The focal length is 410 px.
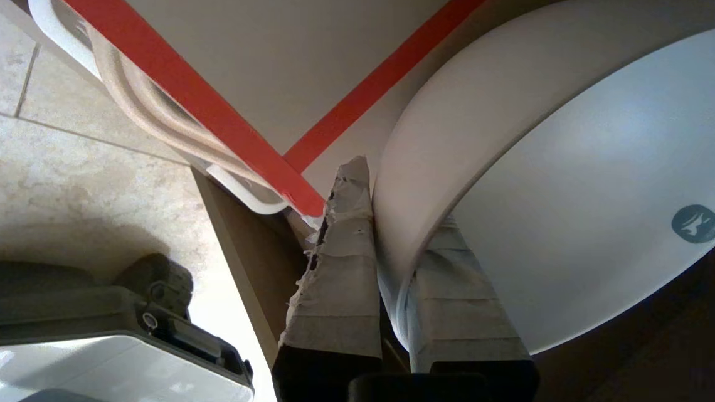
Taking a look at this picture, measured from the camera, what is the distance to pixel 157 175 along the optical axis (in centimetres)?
61.8

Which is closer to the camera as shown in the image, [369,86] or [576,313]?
[369,86]

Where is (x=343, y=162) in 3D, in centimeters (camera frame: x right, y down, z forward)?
(-0.5, -1.3, 14.2)

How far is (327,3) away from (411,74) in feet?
0.125

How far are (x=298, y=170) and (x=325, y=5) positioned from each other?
0.051 metres

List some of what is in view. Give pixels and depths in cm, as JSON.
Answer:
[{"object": "small white round ceramic bowl", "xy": [573, 187], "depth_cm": 20.0}, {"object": "red-edged brown shelf", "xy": [247, 42], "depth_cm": 10.8}]

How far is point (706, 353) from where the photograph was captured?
0.472m

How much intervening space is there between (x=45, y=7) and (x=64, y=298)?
319 millimetres

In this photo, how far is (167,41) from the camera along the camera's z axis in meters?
0.100

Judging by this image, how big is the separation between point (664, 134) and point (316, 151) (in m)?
0.147

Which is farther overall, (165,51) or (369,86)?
(369,86)

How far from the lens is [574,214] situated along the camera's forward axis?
0.204 metres

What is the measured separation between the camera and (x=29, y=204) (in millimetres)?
549

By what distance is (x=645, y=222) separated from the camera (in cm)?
19.2

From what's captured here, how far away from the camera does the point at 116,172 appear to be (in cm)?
58.5

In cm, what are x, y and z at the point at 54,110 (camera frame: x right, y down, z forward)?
(-38.6, -11.6, 50.8)

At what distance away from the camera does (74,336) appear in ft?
1.324

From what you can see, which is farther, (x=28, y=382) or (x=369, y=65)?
(x=28, y=382)
